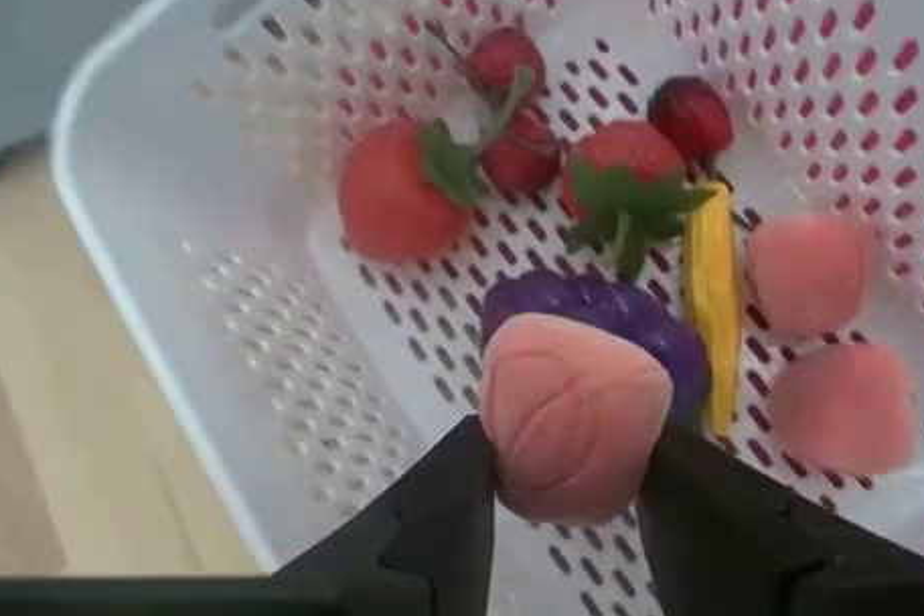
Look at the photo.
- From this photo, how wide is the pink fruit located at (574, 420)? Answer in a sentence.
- The pink fruit located at (574, 420) is roughly 1.0 inches across.
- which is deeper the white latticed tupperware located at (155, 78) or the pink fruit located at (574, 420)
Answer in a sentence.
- From the camera's viewpoint, the farther of the white latticed tupperware located at (155, 78) and the pink fruit located at (574, 420) is the white latticed tupperware.
